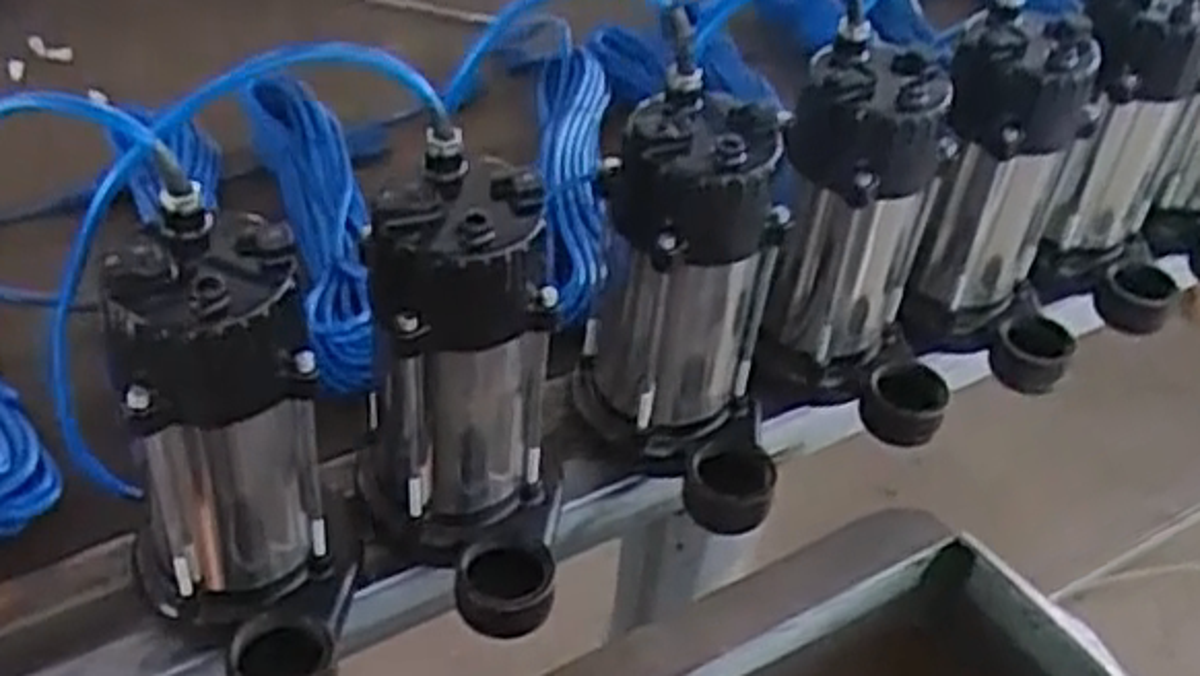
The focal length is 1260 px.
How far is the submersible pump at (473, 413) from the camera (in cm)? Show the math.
Edges: (457, 127), (457, 609)
True size ≈ 26.1 cm
Size in pixels = 609 − 127 = 482 px
Depth = focal length × true size ÷ size in pixels = 1260 × 26.1 ÷ 482 = 68.2 cm
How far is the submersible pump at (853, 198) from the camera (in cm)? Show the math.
Edges: (862, 0), (809, 398)
True size ≈ 26.2 cm
Size in pixels = √((862 − 809)² + (398 − 0)²) = 402 px
Depth = focal length × true size ÷ size in pixels = 1260 × 26.2 ÷ 402 = 82.1 cm
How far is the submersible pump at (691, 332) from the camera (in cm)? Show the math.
Edges: (700, 73), (683, 500)
True size ≈ 25.4 cm
Size in pixels = √((700 − 683)² + (500 − 73)²) = 427 px
Depth = focal length × true size ÷ size in pixels = 1260 × 25.4 ÷ 427 = 75.0 cm
